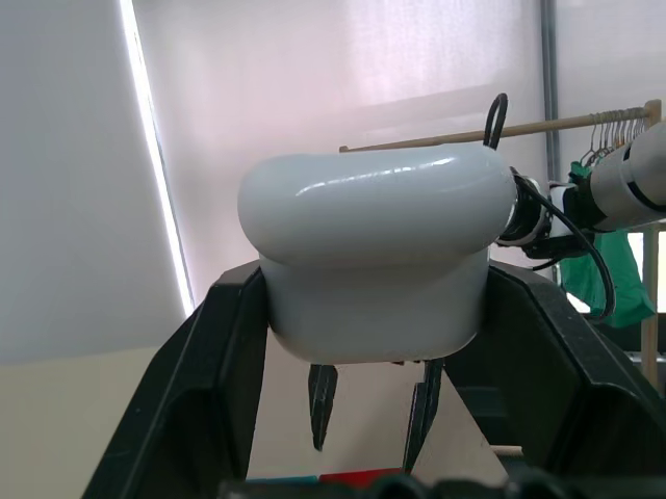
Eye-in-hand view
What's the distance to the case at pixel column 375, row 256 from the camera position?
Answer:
3.1 inches.
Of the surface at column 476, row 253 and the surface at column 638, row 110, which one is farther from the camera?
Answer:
The surface at column 638, row 110.
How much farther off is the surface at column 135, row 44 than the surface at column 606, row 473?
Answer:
38.5 inches.
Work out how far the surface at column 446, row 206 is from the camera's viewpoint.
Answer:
2.9 inches.
